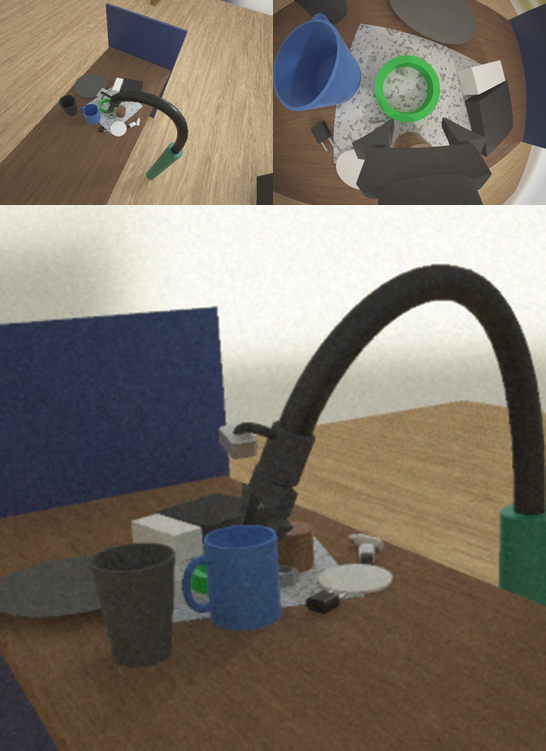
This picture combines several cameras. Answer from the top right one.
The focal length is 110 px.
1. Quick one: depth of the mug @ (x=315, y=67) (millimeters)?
The mug @ (x=315, y=67) sits about 135 mm away.
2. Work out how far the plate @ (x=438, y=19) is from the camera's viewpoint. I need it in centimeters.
It's about 19.4 cm away.
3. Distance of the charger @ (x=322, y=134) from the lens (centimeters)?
Close to 14.1 cm.
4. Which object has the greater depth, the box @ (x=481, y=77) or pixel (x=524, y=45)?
Pixel (x=524, y=45) is further.
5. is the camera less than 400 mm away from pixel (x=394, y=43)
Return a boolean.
true
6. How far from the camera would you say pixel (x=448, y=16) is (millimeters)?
Maybe 200 mm.
